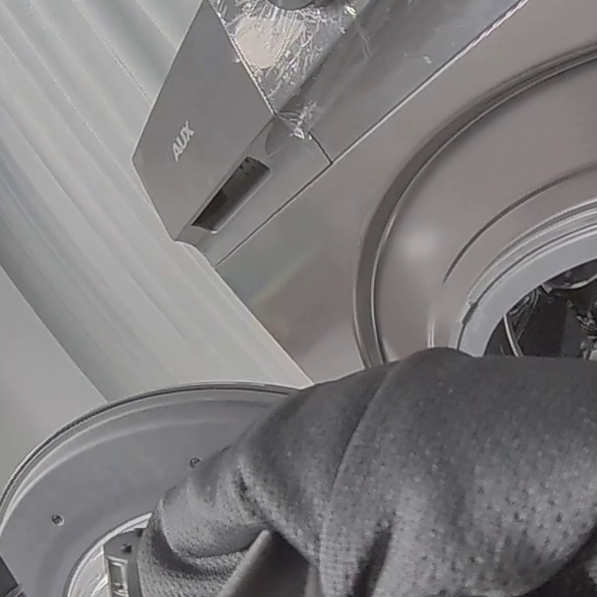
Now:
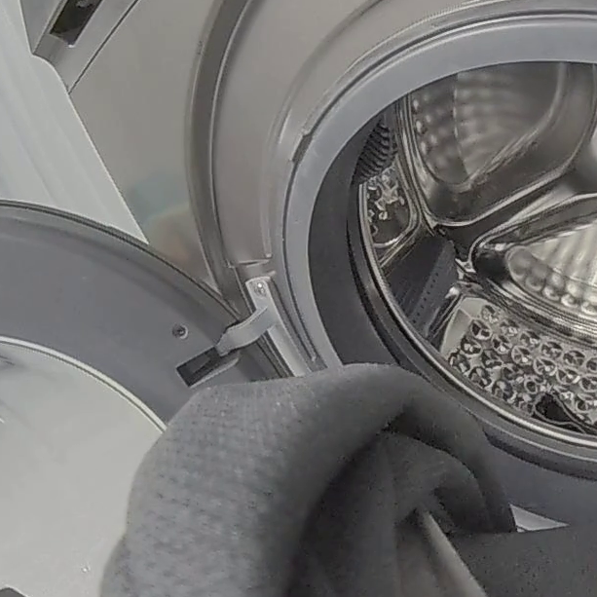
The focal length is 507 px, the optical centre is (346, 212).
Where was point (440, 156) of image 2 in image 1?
hidden
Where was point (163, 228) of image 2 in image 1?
[329, 372]
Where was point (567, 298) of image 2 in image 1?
out of view
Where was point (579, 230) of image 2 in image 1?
out of view
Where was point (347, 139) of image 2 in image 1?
[510, 305]
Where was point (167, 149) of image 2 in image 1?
[329, 314]
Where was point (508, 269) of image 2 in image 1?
out of view
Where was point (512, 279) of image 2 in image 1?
out of view
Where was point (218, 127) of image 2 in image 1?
[378, 294]
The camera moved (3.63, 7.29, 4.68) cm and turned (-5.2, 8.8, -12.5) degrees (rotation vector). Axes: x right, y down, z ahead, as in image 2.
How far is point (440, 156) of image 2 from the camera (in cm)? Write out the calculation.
In image 1: hidden, so can't triangulate
Depth by eye ≈ 57.0 cm
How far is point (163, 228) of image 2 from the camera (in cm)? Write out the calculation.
In image 1: (329, 372)
Lens distortion: too large to triangulate
Depth by eye ≈ 37.5 cm
